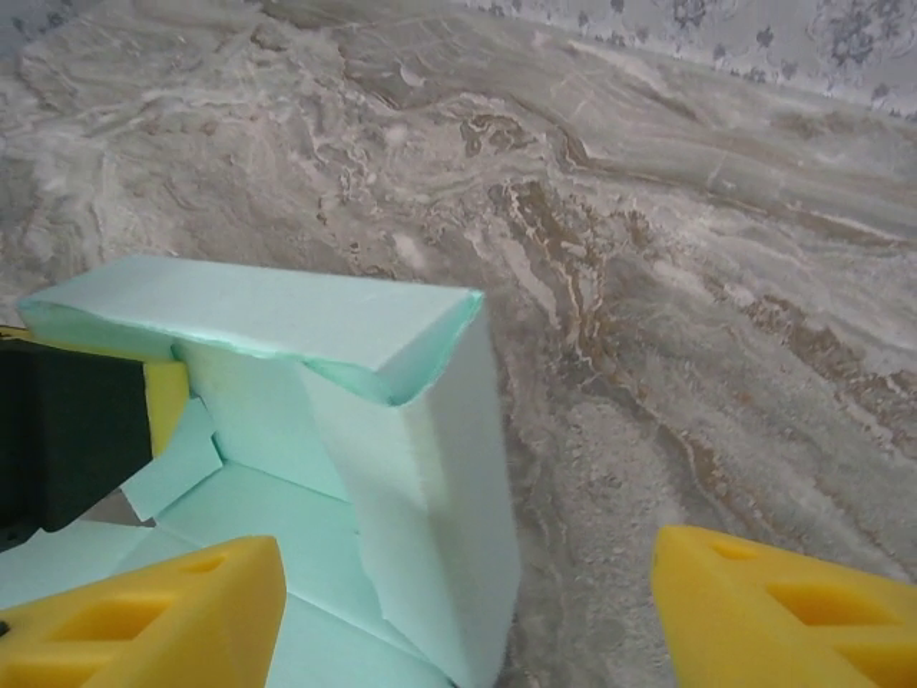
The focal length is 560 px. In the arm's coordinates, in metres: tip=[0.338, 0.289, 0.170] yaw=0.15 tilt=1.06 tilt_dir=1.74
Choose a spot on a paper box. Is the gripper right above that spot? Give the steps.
Paper box: pixel (338, 433)
Going straight down, the gripper lands at: (481, 630)
Offset right in the image ≈ -0.030 m
Offset up in the image ≈ 0.032 m
Image right, in the arm's axes = (cos(yaw), sin(yaw)) = (cos(0.15), sin(0.15)) = (0.989, 0.149)
Image up, in the arm's axes = (-sin(yaw), cos(yaw)) = (-0.149, 0.989)
Move = offset right · image right + offset up · image up = -0.030 · (0.989, 0.149) + 0.032 · (-0.149, 0.989) = (-0.034, 0.027) m
Target = tip + move = (0.338, 0.289) + (-0.034, 0.027) = (0.304, 0.316) m
Distance to move = √((-0.034)² + 0.027²) = 0.043 m
Lined up (within 0.02 m)? 0.043 ≥ 0.02, so no
